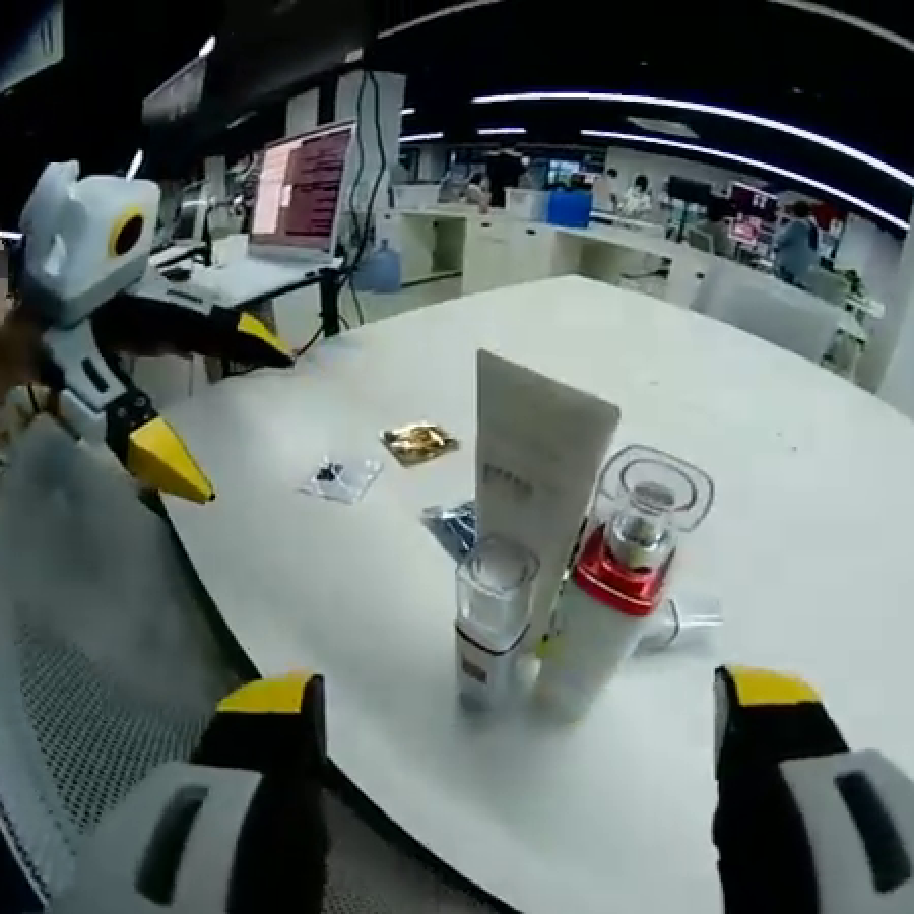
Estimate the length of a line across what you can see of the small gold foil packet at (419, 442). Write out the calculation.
Physical size ~ 6.5 cm
Edges: (389, 450), (450, 435)
Apparent size = sqrt((450 - 389)**2 + (450 - 435)**2) = 63 px
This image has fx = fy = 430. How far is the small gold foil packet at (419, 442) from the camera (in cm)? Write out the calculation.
Depth = focal length * physical size / apparent size = 430 * 6.5 / 63 = 44.4 cm
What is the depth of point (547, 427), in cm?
14.7
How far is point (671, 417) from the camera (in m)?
0.515
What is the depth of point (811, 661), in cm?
25.6
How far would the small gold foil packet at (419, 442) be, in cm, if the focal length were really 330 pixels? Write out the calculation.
Depth = focal length * physical size / apparent size = 330 * 6.5 / 63 = 34.0 cm
